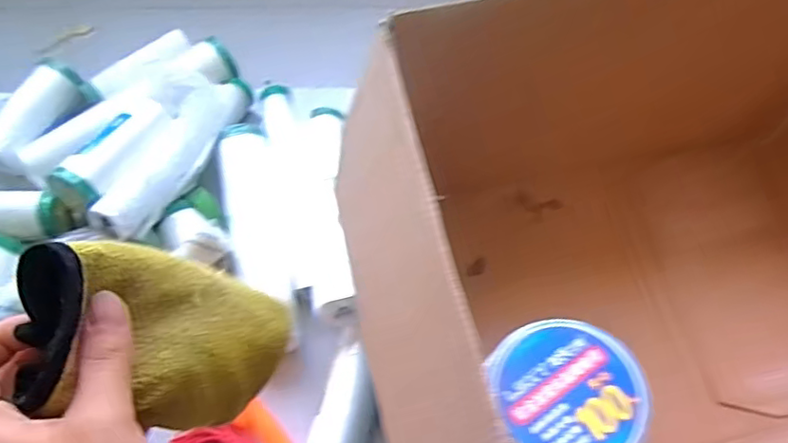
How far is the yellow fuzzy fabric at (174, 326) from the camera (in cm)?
27.3
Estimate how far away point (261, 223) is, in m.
0.780
